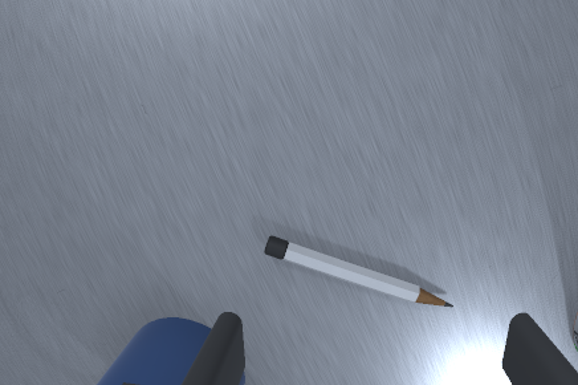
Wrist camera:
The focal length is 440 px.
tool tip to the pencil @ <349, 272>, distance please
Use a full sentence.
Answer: The pencil @ <349, 272> is located 102 mm from the end effector's fingertips.
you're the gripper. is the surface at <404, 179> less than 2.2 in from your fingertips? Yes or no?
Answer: No
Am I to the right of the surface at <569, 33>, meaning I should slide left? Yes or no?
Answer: No
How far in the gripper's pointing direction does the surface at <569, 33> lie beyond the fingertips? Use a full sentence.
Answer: The approach-axis offset between the TCP and the surface at <569, 33> is 110 mm.
